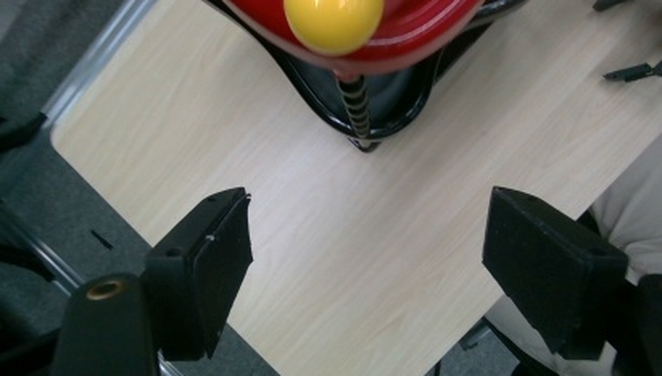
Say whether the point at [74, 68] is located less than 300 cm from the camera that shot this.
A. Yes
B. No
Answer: A
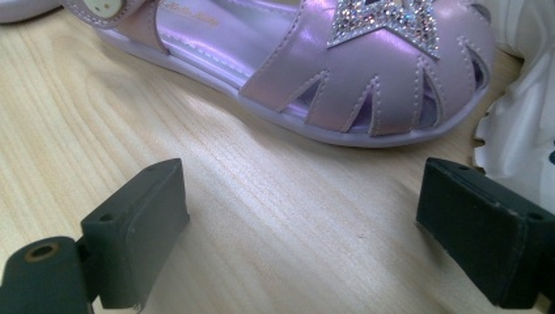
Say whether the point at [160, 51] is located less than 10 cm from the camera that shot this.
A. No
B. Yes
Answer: A
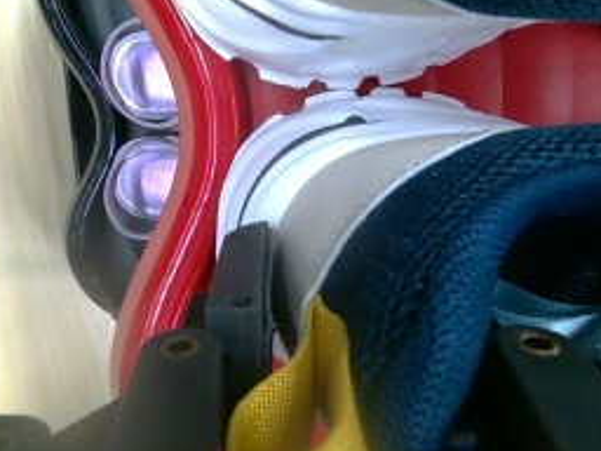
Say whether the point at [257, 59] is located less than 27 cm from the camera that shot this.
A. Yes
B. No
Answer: A
